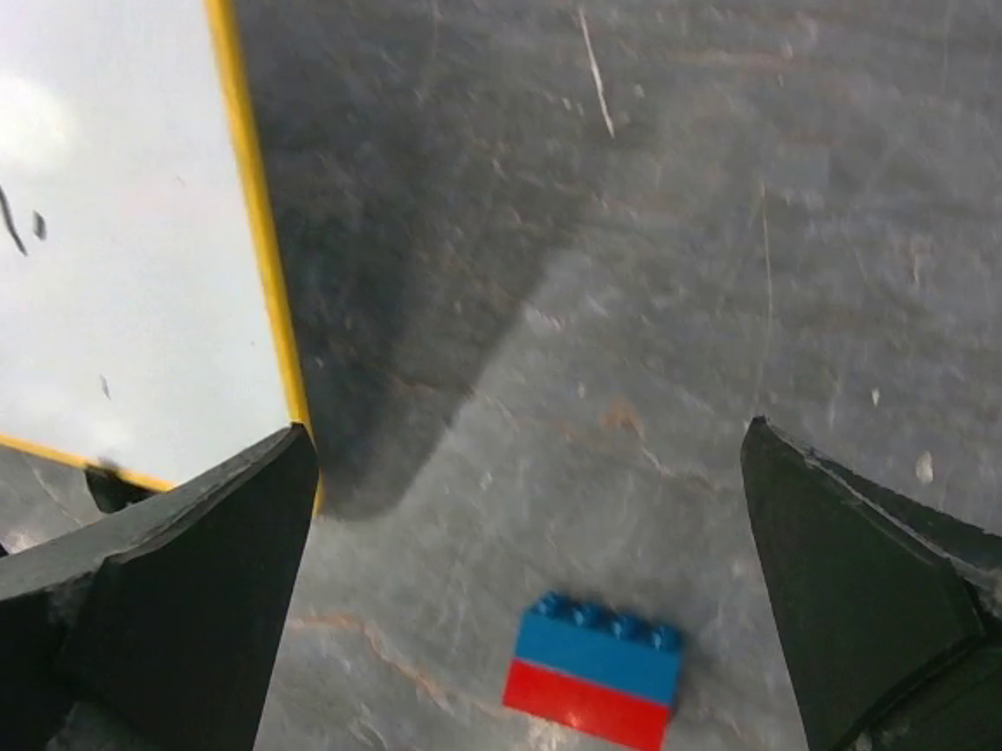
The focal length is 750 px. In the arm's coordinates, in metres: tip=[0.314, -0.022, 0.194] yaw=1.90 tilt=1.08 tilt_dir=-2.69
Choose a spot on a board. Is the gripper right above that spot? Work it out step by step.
Board: at (47, 285)
Where the gripper would land: (626, 469)
Offset right in the image ≈ -0.225 m
Offset up in the image ≈ 0.074 m
Image right, in the arm's axes = (cos(yaw), sin(yaw)) = (cos(1.90), sin(1.90)) = (-0.323, 0.946)
Image up, in the arm's axes = (-sin(yaw), cos(yaw)) = (-0.946, -0.323)
Move = offset right × image right + offset up × image up = -0.225 × (-0.323, 0.946) + 0.074 × (-0.946, -0.323) = (0.003, -0.237) m
Target = tip + move = (0.314, -0.022) + (0.003, -0.237) = (0.317, -0.259) m
Length of the move = √(0.003² + (-0.237)²) = 0.237 m
Lined up (within 0.02 m)? 0.237 ≥ 0.02, so no
